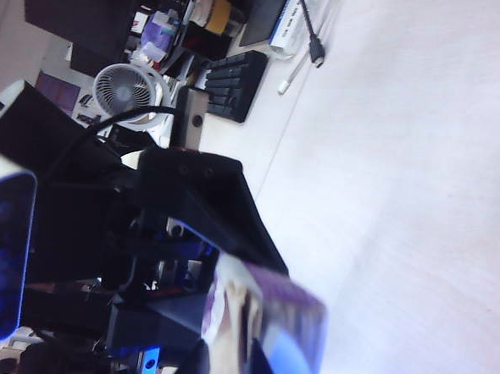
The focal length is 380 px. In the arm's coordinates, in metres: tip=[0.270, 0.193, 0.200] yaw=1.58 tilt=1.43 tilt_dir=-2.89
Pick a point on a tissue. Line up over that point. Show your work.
Tissue: pixel (238, 319)
Where the gripper would land: (289, 360)
Error right in the image ≈ -0.006 m
Error up in the image ≈ 0.010 m
Image right, in the arm's axes = (cos(yaw), sin(yaw)) = (cos(1.58), sin(1.58)) = (-0.009, 1.000)
Image up, in the arm's axes = (-sin(yaw), cos(yaw)) = (-1.000, -0.009)
Move = error right × image right + error up × image up = -0.006 × (-0.009, 1.000) + 0.010 × (-1.000, -0.009) = (-0.010, -0.006) m
Target = tip + move = (0.270, 0.193) + (-0.010, -0.006) = (0.260, 0.187) m
Distance to move = √((-0.010)² + (-0.006)²) = 0.012 m
Lined up to begin with (within 0.02 m)? 0.012 < 0.02, so yes
